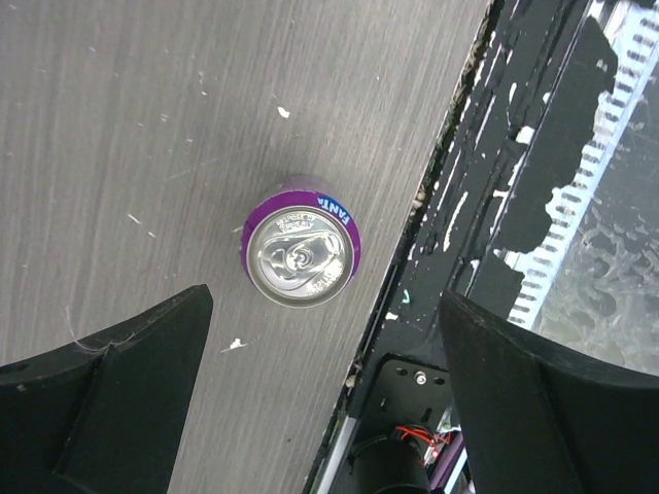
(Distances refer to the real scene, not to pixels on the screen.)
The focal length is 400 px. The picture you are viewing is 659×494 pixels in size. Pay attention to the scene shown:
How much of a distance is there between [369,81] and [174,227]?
183mm

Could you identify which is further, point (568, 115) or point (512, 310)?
point (512, 310)

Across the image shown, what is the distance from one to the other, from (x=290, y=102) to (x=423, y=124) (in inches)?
3.95

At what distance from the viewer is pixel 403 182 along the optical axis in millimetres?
313

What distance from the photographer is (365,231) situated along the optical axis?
0.321m

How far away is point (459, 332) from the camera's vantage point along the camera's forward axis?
12.4cm

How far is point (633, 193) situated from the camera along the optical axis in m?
0.325

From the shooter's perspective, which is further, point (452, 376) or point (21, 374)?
point (452, 376)

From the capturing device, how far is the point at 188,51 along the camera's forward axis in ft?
0.915

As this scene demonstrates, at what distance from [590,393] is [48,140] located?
0.346m

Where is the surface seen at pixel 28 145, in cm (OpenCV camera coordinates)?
(-21.7, -7.4, 28.7)

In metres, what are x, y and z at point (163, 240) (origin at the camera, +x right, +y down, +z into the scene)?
(-0.129, -0.007, 0.312)

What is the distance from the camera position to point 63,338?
0.327m

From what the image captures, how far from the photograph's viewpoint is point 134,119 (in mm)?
288

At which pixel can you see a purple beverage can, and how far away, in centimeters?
(301, 253), 20.3 centimeters

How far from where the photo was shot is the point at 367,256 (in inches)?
12.86

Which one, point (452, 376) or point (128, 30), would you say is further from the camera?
point (128, 30)

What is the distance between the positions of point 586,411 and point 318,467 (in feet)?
1.206
